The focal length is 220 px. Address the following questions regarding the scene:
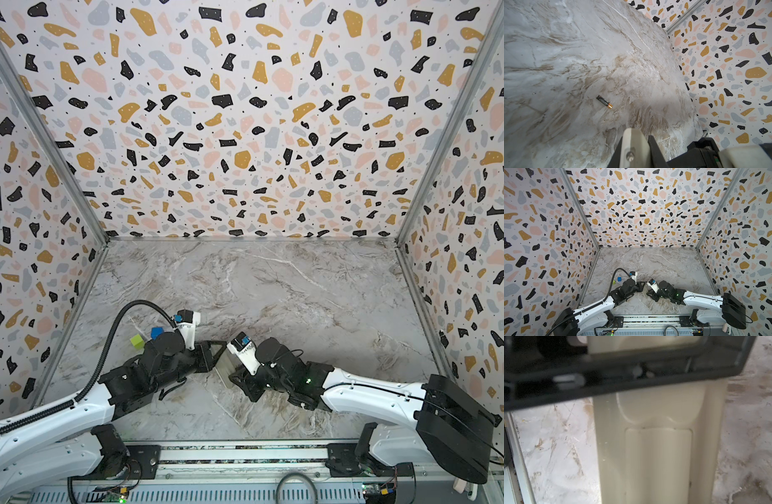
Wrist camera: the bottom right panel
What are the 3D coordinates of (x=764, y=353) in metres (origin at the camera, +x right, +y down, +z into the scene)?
(0.132, -0.065, 0.218)

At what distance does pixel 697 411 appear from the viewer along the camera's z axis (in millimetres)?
74

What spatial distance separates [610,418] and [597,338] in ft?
0.084

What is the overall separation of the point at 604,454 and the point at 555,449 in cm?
20.0

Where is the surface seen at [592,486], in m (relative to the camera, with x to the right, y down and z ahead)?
(-0.045, 0.063, 0.235)

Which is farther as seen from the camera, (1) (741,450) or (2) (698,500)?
(1) (741,450)

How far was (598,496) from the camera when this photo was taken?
22.9 centimetres

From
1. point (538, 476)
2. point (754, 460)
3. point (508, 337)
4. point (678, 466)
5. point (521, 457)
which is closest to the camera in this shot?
point (508, 337)

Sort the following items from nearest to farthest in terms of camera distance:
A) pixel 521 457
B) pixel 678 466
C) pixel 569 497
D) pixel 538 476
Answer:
1. pixel 678 466
2. pixel 569 497
3. pixel 538 476
4. pixel 521 457

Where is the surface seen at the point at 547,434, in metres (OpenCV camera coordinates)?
(-0.108, 0.016, 0.283)

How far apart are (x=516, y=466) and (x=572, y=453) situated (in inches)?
2.95

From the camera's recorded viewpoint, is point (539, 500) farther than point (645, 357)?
Yes

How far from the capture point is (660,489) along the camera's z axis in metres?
0.084

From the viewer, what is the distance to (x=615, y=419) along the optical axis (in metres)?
0.078

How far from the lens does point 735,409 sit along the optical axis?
0.685 feet

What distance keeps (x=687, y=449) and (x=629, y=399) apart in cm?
2.6

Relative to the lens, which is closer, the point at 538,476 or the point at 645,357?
the point at 645,357

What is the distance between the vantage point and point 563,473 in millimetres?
255

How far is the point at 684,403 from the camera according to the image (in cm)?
7.3

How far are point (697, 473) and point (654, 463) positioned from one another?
18 mm

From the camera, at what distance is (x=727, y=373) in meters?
0.062

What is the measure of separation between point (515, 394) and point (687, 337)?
0.153ft

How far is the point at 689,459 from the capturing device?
0.080 metres
